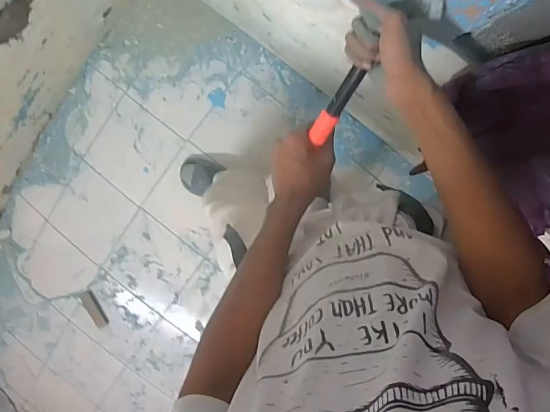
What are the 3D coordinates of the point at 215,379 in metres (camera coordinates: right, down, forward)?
(-0.061, 0.174, 0.407)

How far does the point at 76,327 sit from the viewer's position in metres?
1.61

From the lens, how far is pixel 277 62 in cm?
143.4

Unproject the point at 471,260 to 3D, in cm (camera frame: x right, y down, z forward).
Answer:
(19.6, 5.6, 39.8)

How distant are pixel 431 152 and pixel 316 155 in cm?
17.2

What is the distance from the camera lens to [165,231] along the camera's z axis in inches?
60.77

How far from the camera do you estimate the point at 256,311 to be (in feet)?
1.50

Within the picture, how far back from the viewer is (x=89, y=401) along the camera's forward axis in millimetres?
1633

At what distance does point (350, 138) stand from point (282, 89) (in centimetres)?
29.1

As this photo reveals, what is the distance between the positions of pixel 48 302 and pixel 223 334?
1.47 meters

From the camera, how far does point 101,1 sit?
1.24 meters

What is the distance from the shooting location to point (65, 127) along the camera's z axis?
4.931ft

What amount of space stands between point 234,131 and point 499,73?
1.20 meters

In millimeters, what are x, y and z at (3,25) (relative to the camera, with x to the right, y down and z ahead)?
(-728, -466, 904)

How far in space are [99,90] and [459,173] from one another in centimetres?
141.5

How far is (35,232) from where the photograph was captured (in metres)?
1.56

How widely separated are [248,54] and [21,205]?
1.08 metres

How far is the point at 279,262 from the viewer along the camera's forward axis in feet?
1.66
